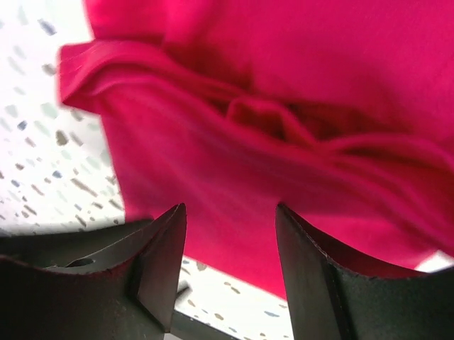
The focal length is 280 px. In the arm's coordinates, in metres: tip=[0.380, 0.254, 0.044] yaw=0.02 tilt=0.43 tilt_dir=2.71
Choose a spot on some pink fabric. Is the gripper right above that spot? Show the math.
Pink fabric: pixel (238, 106)
Going straight down, the gripper lands at: (241, 188)
Offset right in the picture ≈ 0.002 m
Offset up in the picture ≈ 0.056 m
Picture right, in the arm's axes = (cos(yaw), sin(yaw)) = (cos(0.02), sin(0.02)) = (1.000, 0.020)
Picture up, in the arm's axes = (-sin(yaw), cos(yaw)) = (-0.020, 1.000)
Move = offset right · picture right + offset up · picture up = 0.002 · (1.000, 0.020) + 0.056 · (-0.020, 1.000) = (0.001, 0.056) m
Target = tip + move = (0.380, 0.254) + (0.001, 0.056) = (0.381, 0.310) m
Distance to move = √(0.001² + 0.056²) = 0.056 m
Lined up (within 0.02 m)? 0.056 ≥ 0.02, so no
